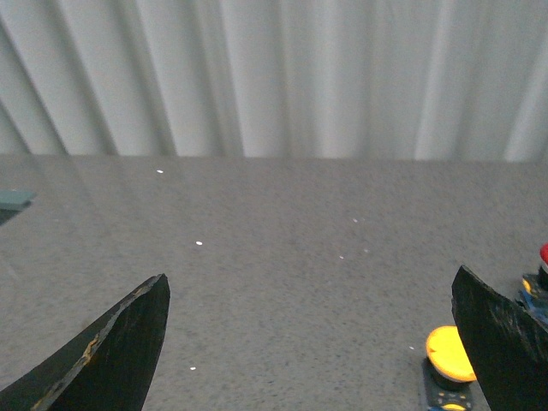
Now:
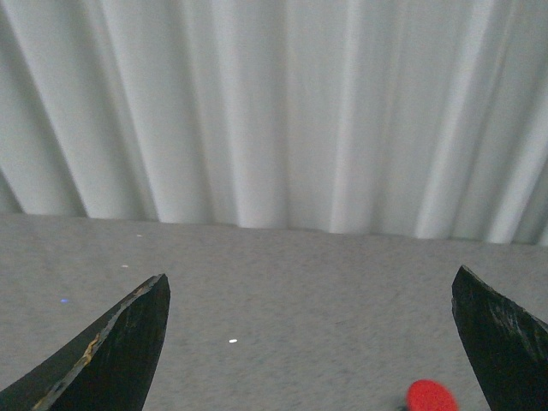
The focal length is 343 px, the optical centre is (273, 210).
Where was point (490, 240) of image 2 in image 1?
out of view
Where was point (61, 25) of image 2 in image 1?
out of view
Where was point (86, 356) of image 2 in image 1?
on the gripper
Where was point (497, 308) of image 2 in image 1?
on the gripper
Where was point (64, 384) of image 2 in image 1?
on the gripper
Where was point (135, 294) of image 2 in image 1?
on the gripper
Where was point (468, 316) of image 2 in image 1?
on the gripper
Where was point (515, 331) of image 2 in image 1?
on the gripper
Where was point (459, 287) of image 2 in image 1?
on the gripper
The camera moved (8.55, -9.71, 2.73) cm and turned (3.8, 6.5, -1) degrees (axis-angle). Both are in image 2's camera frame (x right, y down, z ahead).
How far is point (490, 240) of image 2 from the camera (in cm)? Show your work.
In image 1: out of view, so can't triangulate
Depth ≈ 56.6 cm
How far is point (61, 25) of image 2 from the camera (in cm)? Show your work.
In image 1: out of view, so can't triangulate
Depth ≈ 48.8 cm
